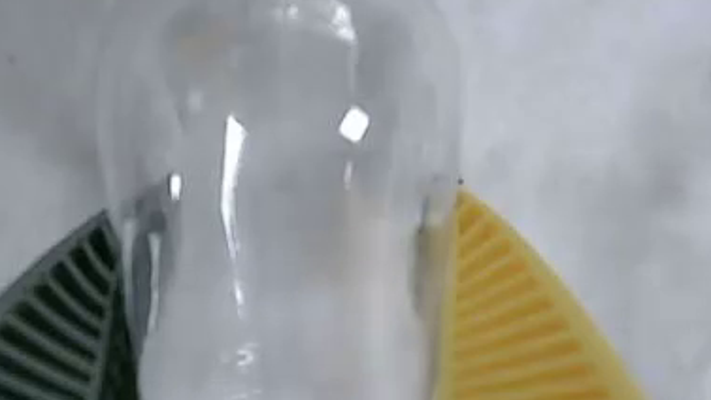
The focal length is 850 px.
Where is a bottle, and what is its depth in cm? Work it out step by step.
Position in the image: (278, 117)
Edge pixels: (102, 158), (457, 158)
Span in pixels = 457 − 102 = 355 px
Physical span ≈ 5.7 cm
Depth = focal length × physical span / span in pixels = 850 × 5.7 / 355 = 13.6 cm
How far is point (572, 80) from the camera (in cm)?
13.6
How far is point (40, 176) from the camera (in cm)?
13.3
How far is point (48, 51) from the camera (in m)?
0.129
